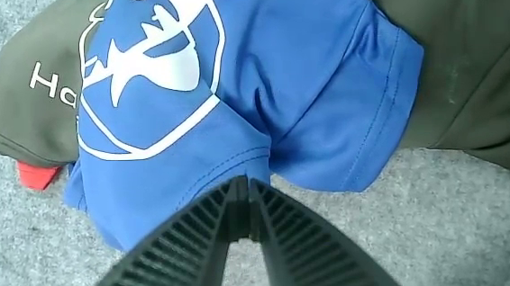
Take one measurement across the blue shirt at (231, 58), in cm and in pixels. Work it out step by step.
Physical span ≈ 18.1 cm
Edge pixels: (79, 98), (388, 19)
Span in the image = √((388 - 79)² + (98 - 19)²) = 319 px
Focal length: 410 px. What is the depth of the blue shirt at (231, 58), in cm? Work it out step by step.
Distance from the camera = focal length · physical span / span in the image = 410 · 18.1 / 319 = 23.3 cm
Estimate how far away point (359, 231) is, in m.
0.263
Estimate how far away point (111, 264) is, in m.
0.309
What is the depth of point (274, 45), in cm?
23.3
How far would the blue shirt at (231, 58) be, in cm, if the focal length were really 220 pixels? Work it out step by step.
Distance from the camera = focal length · physical span / span in the image = 220 · 18.1 / 319 = 12.5 cm
